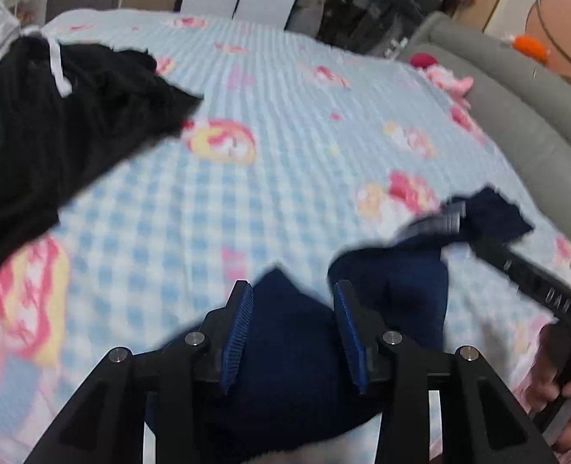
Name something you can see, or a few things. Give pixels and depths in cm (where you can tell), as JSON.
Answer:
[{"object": "grey headboard", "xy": [533, 141]}, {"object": "blue checked bedspread", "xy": [254, 192], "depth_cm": 29.5}]

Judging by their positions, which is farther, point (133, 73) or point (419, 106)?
point (419, 106)

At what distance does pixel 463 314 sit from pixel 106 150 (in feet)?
1.554

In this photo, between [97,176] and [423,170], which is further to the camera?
[423,170]

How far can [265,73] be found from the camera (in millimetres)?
604

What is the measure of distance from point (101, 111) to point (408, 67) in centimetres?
109.8

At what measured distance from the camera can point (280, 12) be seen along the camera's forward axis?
141.2 cm

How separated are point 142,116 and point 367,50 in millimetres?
2200

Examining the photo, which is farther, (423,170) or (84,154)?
(423,170)

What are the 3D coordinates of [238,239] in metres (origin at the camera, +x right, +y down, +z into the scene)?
(-0.045, 0.008, 0.254)

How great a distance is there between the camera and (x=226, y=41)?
0.743 meters

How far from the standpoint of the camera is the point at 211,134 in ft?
1.163

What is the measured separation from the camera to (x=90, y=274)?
176 mm

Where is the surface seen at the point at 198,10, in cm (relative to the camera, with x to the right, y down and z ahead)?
(-62.0, -152.8, 129.1)

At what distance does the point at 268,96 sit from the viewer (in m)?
0.513

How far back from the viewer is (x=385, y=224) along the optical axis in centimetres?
35.3

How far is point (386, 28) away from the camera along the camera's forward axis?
63.01 inches

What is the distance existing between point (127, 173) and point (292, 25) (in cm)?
196.1
